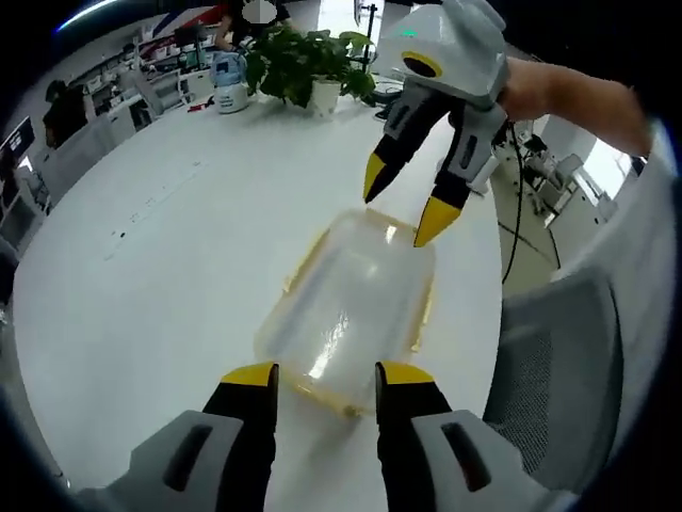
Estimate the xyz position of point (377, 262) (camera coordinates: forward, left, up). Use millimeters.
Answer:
(283, -52, -5)

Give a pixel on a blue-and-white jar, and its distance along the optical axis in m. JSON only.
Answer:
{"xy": [229, 85], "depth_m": 0.491}

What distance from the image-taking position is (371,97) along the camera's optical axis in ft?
2.154

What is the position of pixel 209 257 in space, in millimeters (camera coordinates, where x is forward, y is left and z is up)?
(258, 163, 1)

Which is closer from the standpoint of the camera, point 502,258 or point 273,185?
point 273,185

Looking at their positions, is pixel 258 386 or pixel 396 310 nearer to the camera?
pixel 258 386

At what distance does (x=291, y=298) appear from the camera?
243 mm

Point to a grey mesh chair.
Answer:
(554,363)

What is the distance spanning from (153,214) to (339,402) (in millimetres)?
396

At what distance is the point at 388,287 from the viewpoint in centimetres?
26.5

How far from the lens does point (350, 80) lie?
1.572 feet

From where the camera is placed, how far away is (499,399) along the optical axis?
0.196 metres

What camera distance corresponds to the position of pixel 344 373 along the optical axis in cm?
20.2

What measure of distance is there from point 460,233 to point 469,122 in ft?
0.827

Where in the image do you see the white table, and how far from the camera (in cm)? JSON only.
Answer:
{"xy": [160, 235], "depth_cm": 26.8}

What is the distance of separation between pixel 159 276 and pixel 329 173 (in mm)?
323

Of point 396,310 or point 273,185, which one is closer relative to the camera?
point 396,310

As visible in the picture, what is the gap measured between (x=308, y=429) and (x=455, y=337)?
194 millimetres

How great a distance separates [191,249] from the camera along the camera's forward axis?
261 mm

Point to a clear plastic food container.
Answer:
(352, 309)

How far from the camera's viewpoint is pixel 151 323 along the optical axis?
19.5 centimetres

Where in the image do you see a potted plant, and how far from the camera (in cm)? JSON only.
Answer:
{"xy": [309, 66], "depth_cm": 41.0}
